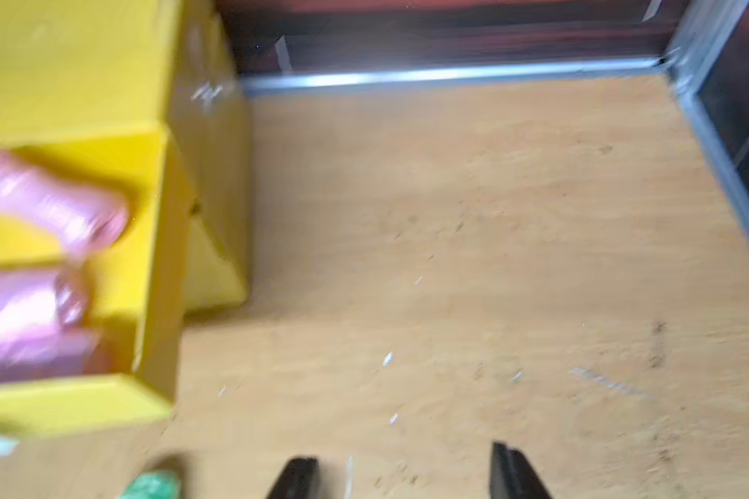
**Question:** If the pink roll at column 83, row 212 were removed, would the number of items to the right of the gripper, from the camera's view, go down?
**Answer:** no

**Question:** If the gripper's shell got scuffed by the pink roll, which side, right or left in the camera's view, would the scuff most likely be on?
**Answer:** left

